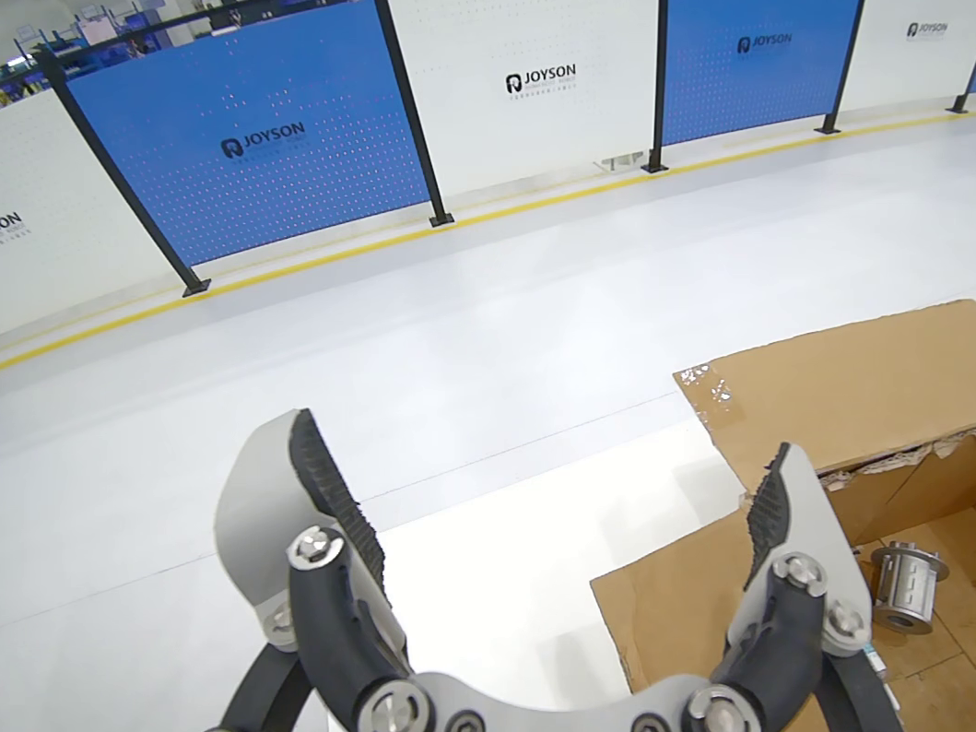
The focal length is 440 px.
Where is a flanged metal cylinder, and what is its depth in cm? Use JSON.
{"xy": [904, 608], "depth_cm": 33.8}
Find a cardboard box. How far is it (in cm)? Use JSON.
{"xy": [945, 435], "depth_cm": 29.5}
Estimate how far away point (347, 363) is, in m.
1.830
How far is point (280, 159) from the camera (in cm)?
219.9
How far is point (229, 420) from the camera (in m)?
1.688
